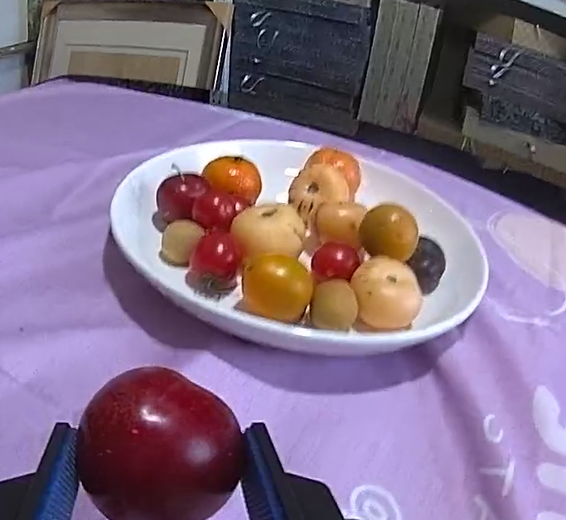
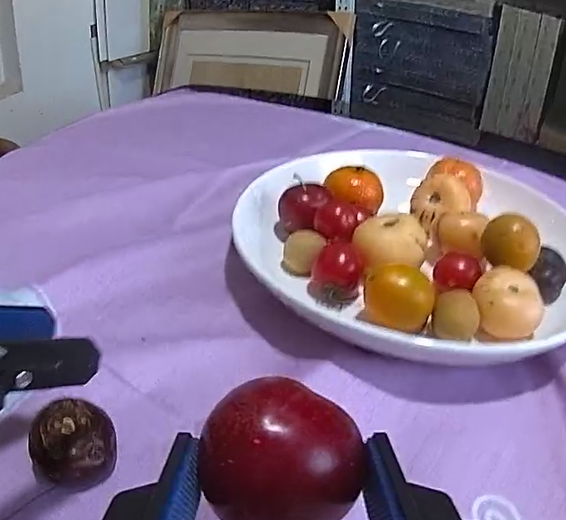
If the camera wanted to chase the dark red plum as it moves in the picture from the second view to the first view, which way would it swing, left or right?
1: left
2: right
1: left

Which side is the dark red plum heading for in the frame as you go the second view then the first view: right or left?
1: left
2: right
1: left

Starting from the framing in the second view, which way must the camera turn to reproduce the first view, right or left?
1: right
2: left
1: right

